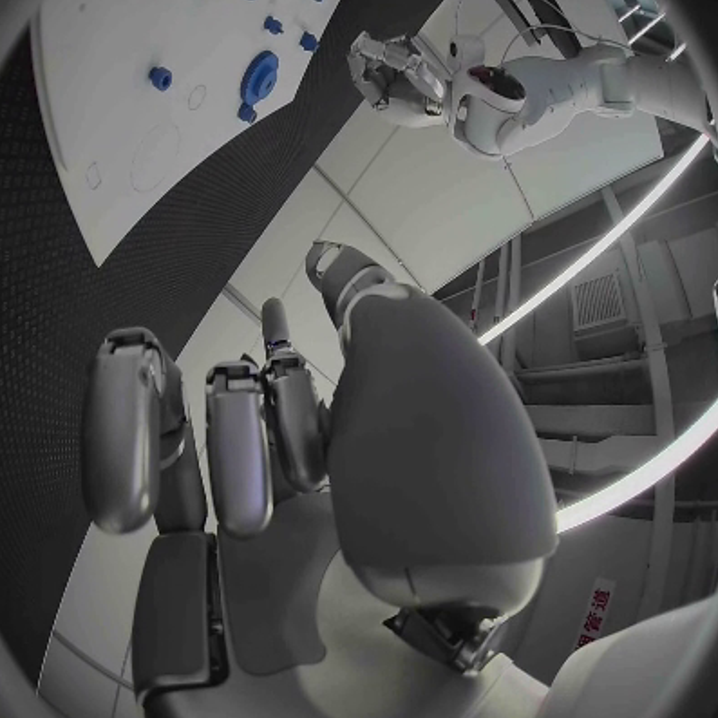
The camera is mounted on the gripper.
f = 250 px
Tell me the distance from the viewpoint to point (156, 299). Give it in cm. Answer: 33.5
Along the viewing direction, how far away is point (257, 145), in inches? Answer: 14.3
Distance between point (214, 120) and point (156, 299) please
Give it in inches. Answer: 10.8
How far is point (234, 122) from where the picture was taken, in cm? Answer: 23.7
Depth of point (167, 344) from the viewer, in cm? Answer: 50.4
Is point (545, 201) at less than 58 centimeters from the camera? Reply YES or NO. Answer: NO
